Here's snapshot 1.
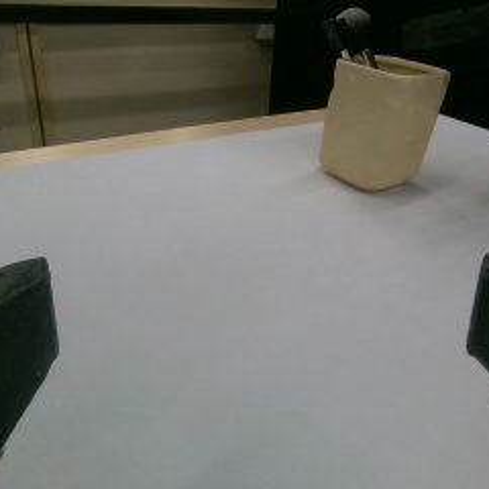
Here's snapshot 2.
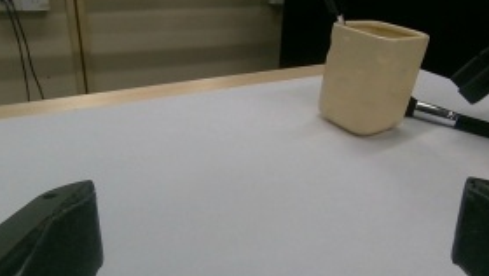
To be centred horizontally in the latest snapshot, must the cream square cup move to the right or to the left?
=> left
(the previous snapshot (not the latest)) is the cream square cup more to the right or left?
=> right
